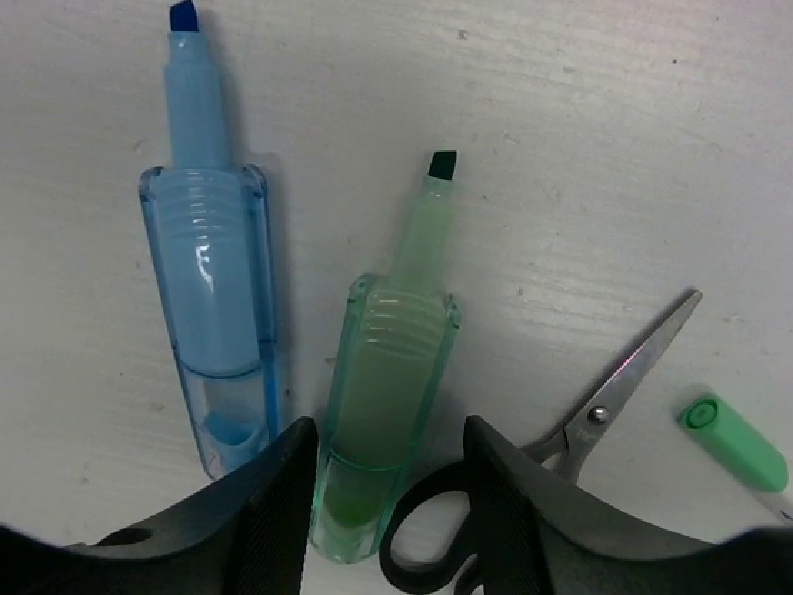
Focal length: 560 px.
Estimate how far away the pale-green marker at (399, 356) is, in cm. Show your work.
Actual size ≈ 2.7 cm
Opposite edges: (339, 345), (445, 366)
Apparent size = √((445 - 339)² + (366 - 345)²) = 108 px
Distance from the camera = focal length × actual size / apparent size = 560 × 2.7 / 108 = 14.0 cm
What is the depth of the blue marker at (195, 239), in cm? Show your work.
Actual size ≈ 2.6 cm
Opposite edges: (151, 249), (268, 225)
Apparent size = √((268 - 151)² + (249 - 225)²) = 119 px
Distance from the camera = focal length × actual size / apparent size = 560 × 2.6 / 119 = 12.2 cm
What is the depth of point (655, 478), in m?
0.160
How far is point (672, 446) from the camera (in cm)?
15.5
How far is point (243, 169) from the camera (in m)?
0.119
